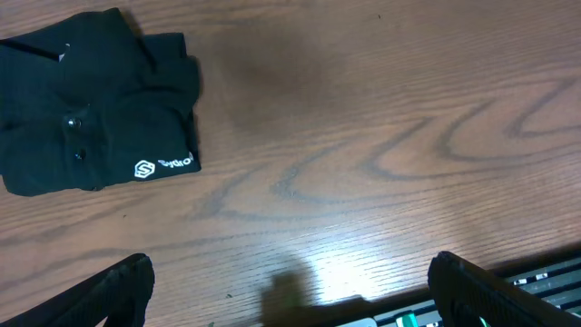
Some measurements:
The depth at the surface at (x=545, y=34) is 37.7 centimeters.
The depth of the surface at (x=20, y=241) is 36.5 centimeters.
The distance of the surface at (x=291, y=27) from the surface at (x=20, y=241) is about 43.5 centimeters.
The distance between the lens and the surface at (x=298, y=232) is 36.7 centimeters.
The distance between the camera and the surface at (x=176, y=302) comes out to 36.2 centimeters.
The surface at (x=497, y=226) is at a depth of 36.6 centimeters.
